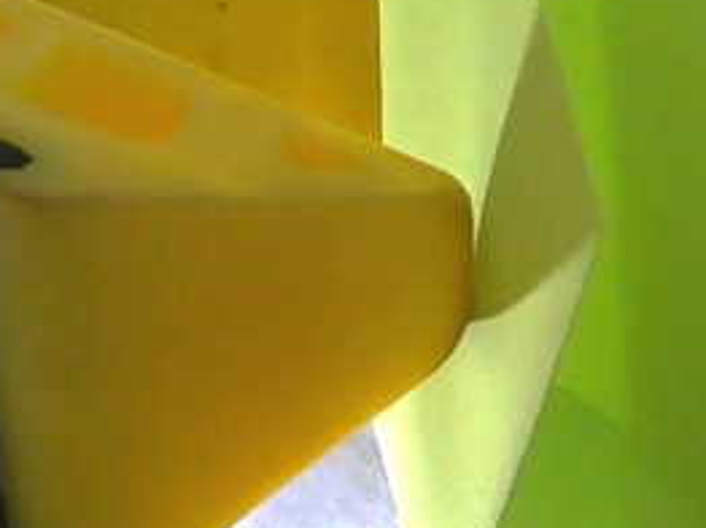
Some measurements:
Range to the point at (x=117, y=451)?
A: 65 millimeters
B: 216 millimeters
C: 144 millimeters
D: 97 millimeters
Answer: A
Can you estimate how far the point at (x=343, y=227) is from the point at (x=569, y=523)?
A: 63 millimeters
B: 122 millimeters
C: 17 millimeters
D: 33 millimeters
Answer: A
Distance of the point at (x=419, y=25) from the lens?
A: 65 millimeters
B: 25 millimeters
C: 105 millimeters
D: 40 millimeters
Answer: C
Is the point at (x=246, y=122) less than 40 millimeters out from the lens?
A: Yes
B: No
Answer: B
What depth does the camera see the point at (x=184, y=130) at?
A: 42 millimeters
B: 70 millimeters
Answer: B
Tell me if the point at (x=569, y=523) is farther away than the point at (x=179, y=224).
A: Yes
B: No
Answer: A
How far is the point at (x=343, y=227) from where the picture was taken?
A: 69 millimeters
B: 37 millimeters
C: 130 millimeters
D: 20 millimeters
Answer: A
